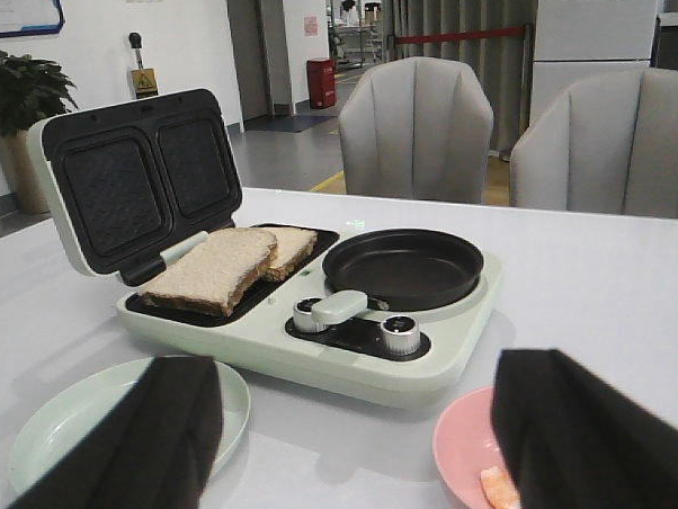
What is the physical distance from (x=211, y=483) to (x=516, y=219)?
0.624 m

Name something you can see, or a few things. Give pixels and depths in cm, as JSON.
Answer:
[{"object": "pink bowl", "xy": [470, 456], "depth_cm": 38.8}]

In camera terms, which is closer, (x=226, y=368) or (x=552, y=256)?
(x=226, y=368)

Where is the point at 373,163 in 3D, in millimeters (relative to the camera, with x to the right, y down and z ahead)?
(115, -303, 1843)

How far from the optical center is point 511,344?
55.6 cm

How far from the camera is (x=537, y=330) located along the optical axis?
1.891 feet

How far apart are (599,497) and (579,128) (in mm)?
1328

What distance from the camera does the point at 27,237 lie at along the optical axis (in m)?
0.943

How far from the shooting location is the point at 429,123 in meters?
1.806

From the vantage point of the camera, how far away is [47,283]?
76.6 cm

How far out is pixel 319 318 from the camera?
44.0 centimetres

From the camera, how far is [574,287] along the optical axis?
2.148 feet

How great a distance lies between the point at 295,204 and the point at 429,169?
0.942m

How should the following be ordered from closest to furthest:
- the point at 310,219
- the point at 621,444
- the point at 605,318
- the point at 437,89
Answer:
1. the point at 621,444
2. the point at 605,318
3. the point at 310,219
4. the point at 437,89

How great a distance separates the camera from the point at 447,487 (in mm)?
318

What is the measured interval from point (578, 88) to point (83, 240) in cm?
111.9

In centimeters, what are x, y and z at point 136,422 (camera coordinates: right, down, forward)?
(-3.1, 2.6, 8.8)

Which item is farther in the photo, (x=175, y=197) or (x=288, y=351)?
(x=175, y=197)
